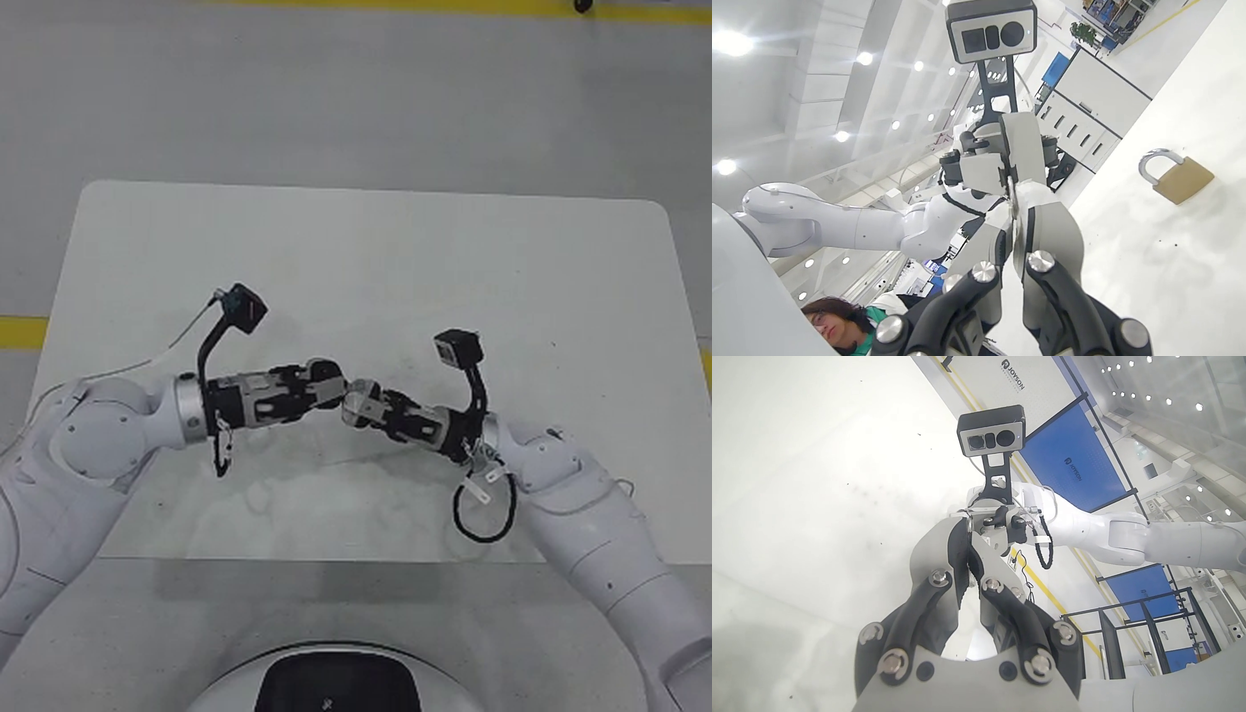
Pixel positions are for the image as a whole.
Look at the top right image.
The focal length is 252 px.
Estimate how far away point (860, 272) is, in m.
5.559
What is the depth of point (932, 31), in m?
4.722
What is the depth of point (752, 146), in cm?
299.9
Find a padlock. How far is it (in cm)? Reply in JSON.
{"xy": [1179, 176], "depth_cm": 24.8}
